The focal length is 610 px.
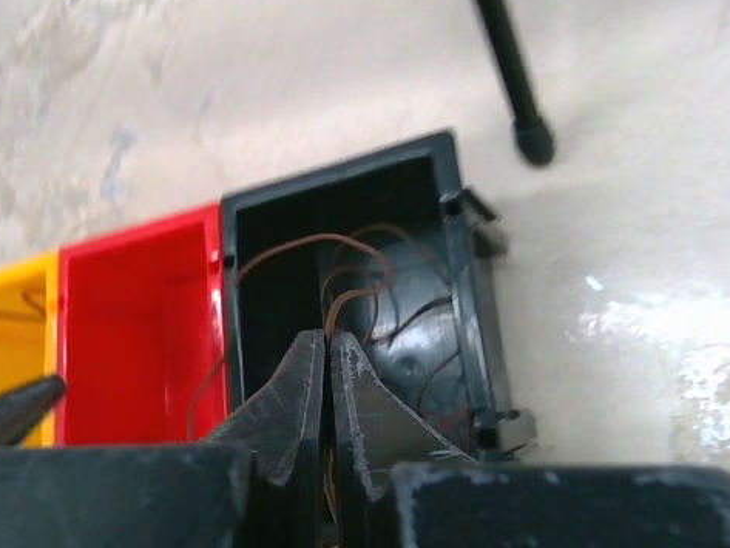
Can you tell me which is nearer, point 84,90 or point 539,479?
point 539,479

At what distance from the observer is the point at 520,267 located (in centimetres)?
30.7

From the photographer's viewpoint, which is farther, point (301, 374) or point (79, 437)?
point (79, 437)

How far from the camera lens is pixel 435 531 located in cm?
3.1

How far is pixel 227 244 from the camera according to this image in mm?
291

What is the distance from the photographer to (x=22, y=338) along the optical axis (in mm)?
430

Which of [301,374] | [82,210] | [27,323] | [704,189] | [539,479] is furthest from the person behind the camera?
[82,210]

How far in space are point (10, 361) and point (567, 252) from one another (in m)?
0.39

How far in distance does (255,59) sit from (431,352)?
23.6cm

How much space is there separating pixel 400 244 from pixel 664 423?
15.2 centimetres

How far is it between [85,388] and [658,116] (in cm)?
33.0

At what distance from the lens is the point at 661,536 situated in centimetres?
3.1

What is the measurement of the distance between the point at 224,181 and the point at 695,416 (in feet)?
0.98

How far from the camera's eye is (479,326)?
0.757 ft

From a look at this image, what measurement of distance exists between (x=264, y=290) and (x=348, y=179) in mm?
72

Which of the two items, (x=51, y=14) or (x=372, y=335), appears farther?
(x=51, y=14)

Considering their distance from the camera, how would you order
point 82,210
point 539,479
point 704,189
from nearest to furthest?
point 539,479 → point 704,189 → point 82,210

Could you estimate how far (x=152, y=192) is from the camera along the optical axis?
433 millimetres

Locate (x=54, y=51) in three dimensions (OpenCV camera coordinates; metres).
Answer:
(-0.273, -0.196, 0.518)

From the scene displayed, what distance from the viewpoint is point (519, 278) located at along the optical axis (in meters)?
0.31

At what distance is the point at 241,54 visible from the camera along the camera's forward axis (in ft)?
1.37

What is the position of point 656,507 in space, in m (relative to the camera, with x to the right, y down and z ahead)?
(0.015, 0.012, 0.032)

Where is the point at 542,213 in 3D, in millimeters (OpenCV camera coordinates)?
(88, -30, 307)
